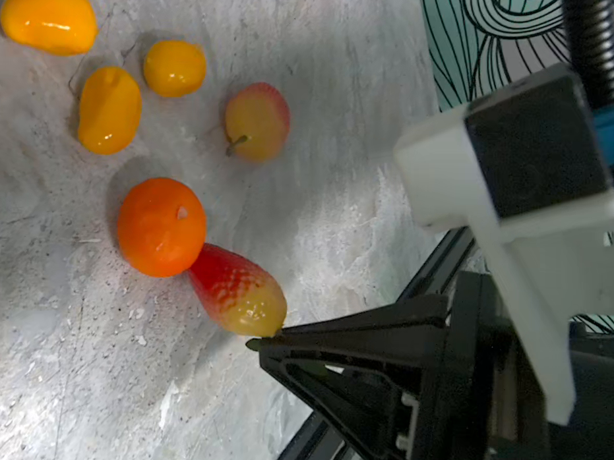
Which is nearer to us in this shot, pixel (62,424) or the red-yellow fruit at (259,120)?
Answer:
pixel (62,424)
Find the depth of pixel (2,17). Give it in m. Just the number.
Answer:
0.144
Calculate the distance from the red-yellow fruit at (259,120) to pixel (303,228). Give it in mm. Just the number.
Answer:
97
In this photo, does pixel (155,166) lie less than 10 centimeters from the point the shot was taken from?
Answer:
No.
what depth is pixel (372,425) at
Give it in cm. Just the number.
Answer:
21.3
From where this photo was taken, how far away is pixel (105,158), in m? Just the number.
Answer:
0.189
